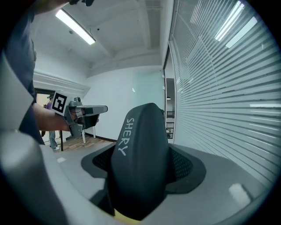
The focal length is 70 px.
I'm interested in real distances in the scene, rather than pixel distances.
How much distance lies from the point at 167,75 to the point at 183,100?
149.6cm

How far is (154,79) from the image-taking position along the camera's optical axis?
171.6 cm

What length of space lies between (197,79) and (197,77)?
0.018 metres

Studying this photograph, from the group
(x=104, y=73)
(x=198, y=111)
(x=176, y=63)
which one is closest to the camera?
(x=198, y=111)

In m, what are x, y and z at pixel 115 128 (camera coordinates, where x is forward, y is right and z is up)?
(2.035, -0.847, -0.576)

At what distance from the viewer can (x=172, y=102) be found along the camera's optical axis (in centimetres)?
196.5

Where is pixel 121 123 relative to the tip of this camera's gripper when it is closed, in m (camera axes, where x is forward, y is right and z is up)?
(1.869, -0.592, -0.316)

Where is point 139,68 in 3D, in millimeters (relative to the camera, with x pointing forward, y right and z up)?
(1796, -43, 1283)

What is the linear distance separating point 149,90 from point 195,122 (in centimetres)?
149.2

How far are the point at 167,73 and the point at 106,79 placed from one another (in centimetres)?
200.5

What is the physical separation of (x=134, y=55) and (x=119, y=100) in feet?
5.448

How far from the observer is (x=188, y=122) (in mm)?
547

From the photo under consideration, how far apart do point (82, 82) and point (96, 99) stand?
1181mm

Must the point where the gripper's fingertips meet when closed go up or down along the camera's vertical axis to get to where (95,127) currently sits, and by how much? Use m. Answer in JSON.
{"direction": "down", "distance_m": 0.574}

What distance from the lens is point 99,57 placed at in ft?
6.708

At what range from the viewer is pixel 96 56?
195.3cm

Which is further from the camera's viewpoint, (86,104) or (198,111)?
(86,104)

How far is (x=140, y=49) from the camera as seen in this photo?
5.943 ft

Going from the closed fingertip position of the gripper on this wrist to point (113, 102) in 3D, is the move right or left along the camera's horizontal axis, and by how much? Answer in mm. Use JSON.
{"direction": "left", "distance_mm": 858}

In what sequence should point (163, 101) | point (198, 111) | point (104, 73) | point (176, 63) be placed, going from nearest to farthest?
point (198, 111) < point (176, 63) < point (163, 101) < point (104, 73)

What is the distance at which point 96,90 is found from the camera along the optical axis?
213.4 cm

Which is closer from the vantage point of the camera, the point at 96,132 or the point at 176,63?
the point at 176,63

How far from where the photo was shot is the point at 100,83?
6.830 ft

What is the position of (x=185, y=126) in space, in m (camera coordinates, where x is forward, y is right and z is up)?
(0.581, 0.447, -0.151)

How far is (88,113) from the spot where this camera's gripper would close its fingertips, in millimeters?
189

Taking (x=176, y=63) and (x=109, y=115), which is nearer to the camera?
(x=176, y=63)

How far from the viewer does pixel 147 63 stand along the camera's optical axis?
1.797m
